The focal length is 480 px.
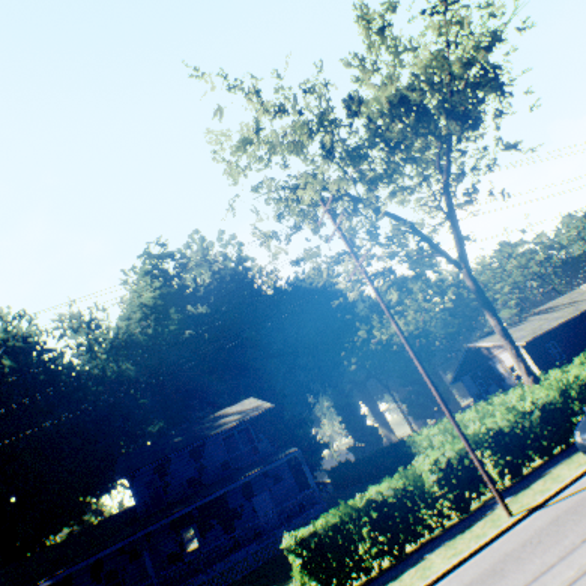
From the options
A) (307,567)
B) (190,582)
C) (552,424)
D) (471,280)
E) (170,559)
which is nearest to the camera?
(307,567)

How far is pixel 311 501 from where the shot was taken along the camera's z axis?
32.7 metres

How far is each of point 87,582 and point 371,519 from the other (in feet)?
74.0

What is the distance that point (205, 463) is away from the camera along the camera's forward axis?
34.9 meters

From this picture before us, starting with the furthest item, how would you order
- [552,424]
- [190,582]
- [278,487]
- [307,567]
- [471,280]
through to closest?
[278,487] → [190,582] → [471,280] → [552,424] → [307,567]

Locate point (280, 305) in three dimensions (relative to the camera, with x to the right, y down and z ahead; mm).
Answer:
(-1632, 1400, 60999)

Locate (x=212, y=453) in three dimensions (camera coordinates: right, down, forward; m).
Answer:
(-5.67, 11.07, 35.24)

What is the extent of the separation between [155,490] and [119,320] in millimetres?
41786

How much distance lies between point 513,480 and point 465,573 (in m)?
7.89

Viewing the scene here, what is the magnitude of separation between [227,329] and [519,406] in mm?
39865

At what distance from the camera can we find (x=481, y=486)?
19589 millimetres

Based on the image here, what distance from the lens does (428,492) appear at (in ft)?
60.3

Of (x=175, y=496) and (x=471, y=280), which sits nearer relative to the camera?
(x=471, y=280)

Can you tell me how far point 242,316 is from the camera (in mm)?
59000

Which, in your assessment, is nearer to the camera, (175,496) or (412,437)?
(175,496)

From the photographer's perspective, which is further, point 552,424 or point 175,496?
point 175,496

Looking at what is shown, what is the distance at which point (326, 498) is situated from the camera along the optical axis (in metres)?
62.6

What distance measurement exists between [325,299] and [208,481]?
27.2 m

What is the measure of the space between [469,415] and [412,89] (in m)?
21.9

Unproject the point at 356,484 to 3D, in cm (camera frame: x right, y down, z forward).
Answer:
(717, 2129, 5701)

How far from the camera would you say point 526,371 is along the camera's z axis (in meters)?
22.8

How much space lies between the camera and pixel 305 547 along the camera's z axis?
53.8ft

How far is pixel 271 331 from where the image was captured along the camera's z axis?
2408 inches
